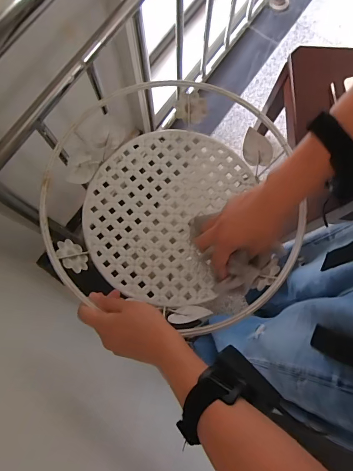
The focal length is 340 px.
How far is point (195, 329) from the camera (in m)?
0.419
